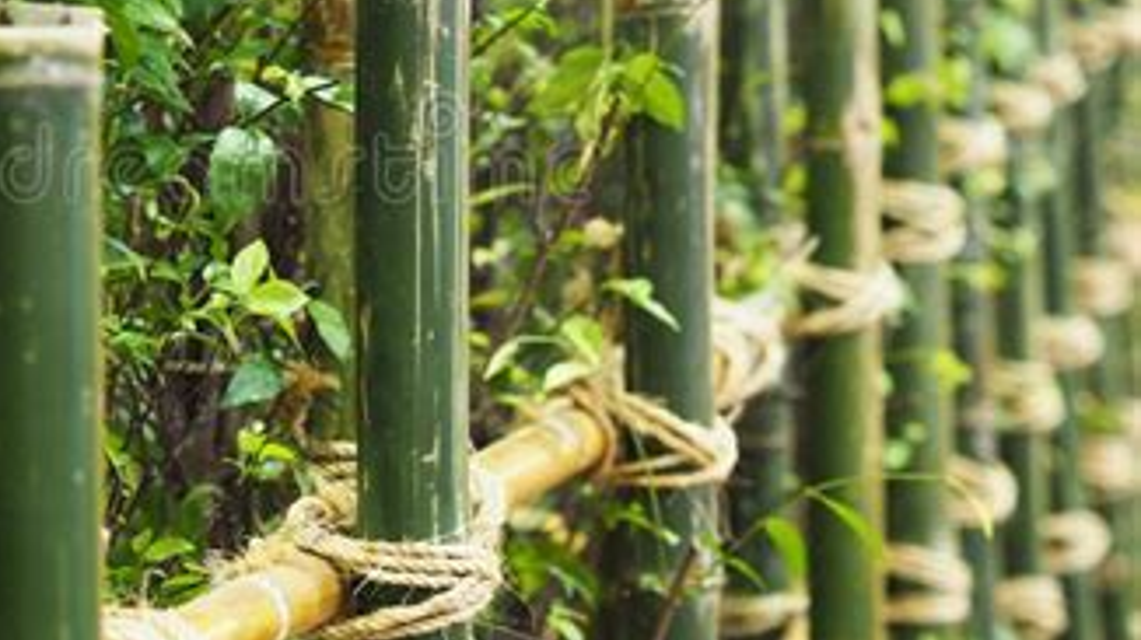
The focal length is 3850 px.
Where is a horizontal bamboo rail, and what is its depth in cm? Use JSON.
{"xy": [320, 585], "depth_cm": 182.7}
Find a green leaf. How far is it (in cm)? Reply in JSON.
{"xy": [239, 173], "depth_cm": 182.6}
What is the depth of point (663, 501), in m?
2.197
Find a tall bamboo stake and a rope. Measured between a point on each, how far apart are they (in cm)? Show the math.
Tall bamboo stake: pixel (974, 260), depth: about 285.5 cm
Rope: pixel (404, 564), depth: about 183.8 cm
Offset in the image plane: about 46.2 cm
Depth offset = 285.5 - 183.8 = 101.7 cm
Total distance = sqrt(offset in the image plane^2 + depth offset^2) = sqrt(46.2^2 + 101.7^2) = 111.7 cm
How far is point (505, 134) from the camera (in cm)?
220.8
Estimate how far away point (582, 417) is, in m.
2.157
